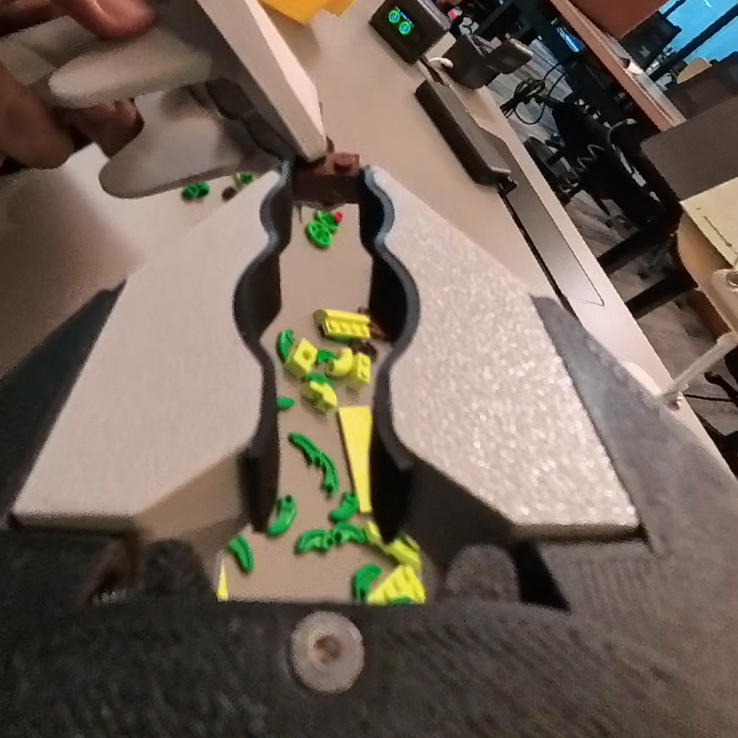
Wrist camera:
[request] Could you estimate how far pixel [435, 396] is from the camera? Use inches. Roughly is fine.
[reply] About 3 inches.
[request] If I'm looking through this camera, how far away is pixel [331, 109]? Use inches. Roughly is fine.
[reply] About 19 inches.
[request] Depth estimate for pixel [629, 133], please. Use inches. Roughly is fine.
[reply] Approximately 72 inches.
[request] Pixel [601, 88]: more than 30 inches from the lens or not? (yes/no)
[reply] yes
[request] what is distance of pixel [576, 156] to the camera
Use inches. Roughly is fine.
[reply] 81 inches from the camera.
